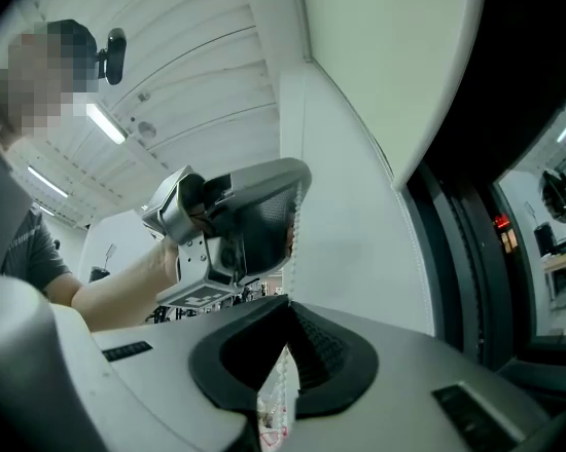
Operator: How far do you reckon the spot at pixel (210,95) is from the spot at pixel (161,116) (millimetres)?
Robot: about 599 mm
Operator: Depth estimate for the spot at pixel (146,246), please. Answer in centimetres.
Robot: about 380.2 cm
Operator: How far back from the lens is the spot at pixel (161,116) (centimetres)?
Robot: about 111.9 cm
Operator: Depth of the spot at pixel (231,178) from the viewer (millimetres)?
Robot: about 138 mm
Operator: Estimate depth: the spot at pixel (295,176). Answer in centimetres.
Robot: about 14.4 cm
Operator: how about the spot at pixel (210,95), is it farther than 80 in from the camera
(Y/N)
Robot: N
